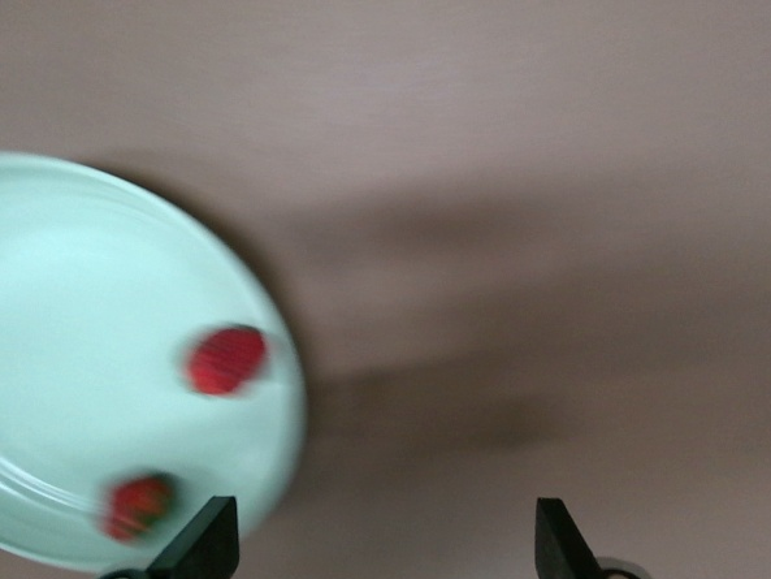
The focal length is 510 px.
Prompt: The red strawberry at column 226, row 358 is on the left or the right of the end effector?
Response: left

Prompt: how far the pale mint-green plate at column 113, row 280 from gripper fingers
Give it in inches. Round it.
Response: 6 inches

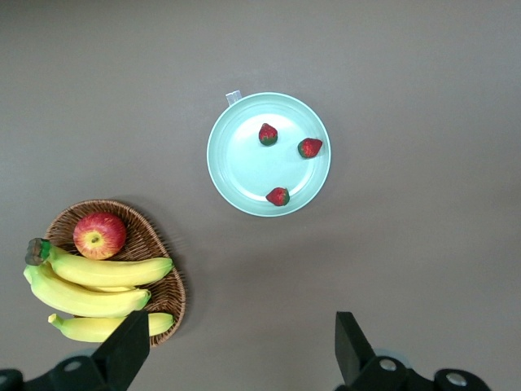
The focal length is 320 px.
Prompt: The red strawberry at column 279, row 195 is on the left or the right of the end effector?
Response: right

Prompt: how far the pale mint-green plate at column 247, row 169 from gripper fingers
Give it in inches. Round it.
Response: 15 inches

